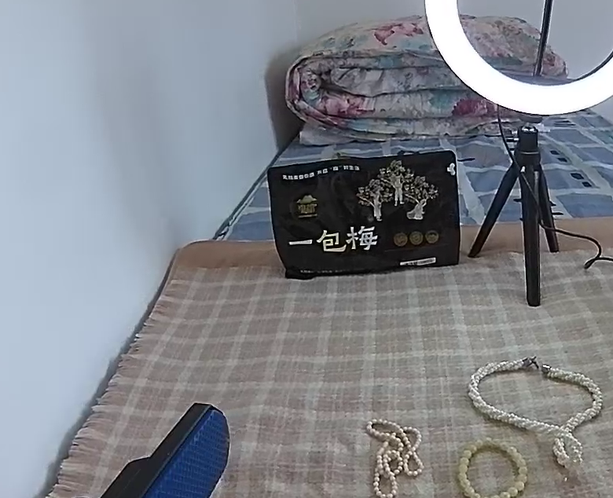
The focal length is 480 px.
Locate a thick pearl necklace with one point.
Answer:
(534, 407)

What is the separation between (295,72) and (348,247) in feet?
2.380

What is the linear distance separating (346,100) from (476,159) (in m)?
0.378

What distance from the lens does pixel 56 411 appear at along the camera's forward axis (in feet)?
1.378

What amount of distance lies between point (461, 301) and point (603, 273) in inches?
7.67

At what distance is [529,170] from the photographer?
1.664ft

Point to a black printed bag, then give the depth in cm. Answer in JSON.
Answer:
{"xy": [365, 222], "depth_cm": 59.9}

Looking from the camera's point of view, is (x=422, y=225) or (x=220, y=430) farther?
(x=422, y=225)

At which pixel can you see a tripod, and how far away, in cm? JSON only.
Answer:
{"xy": [530, 159], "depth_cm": 50.4}

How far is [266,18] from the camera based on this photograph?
1183mm

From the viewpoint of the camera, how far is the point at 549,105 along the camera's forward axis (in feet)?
1.521

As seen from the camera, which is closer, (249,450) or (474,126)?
(249,450)

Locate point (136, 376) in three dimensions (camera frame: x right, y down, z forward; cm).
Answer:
(-18.9, 13.1, 48.9)

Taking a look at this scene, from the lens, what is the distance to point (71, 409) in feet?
1.460

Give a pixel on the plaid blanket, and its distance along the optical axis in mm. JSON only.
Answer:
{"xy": [346, 344], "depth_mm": 496}

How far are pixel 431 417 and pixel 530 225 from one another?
0.261m

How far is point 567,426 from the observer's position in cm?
33.3

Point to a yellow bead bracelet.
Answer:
(491,471)

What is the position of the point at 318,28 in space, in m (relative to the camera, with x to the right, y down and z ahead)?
(0.010, -0.786, 1.618)

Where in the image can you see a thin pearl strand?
[390, 459]

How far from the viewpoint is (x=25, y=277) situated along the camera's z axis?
40.3 centimetres

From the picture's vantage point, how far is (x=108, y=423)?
42.9cm

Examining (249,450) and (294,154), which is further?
(294,154)
